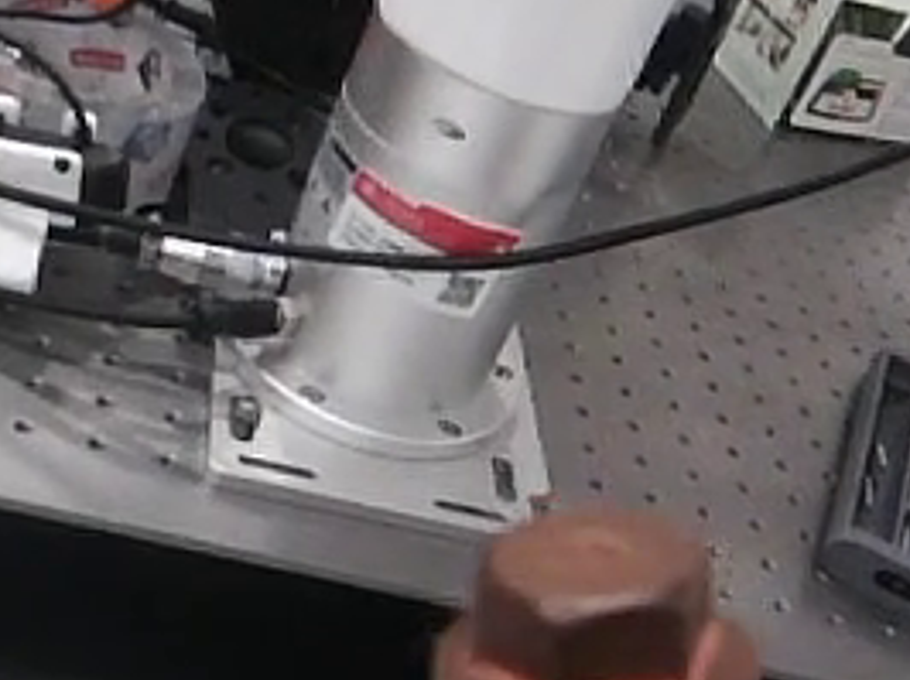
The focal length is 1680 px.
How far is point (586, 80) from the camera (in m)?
0.557
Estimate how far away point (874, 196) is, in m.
1.039
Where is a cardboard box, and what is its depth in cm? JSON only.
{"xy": [853, 39], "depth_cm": 104.3}
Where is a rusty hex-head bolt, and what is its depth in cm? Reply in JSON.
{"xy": [586, 650], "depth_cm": 10.3}
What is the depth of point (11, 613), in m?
0.578
